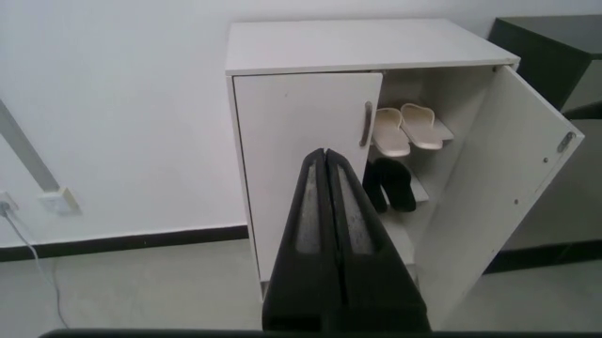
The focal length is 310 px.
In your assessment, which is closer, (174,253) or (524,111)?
(524,111)

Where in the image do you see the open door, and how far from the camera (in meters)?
(527, 178), 0.529 meters

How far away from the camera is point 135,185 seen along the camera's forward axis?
950 mm

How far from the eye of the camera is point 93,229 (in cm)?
104.3

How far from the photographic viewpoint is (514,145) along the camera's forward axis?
21.72 inches

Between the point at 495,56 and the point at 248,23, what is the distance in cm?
50.1

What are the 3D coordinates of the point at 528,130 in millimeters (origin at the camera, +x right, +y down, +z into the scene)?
(389, -73, 519)

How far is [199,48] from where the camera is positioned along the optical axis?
0.724 m

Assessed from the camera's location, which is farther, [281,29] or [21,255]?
[21,255]

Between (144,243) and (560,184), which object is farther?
(144,243)

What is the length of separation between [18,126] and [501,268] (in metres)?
1.529

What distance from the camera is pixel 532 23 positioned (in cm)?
73.0

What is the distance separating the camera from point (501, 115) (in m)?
0.577

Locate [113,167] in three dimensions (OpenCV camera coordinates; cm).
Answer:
(-54.9, -1.8, 89.9)

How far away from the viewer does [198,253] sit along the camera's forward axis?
1112 mm

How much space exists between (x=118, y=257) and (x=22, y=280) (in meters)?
0.305

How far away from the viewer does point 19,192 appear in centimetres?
91.2

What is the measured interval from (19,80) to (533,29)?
47.05 inches
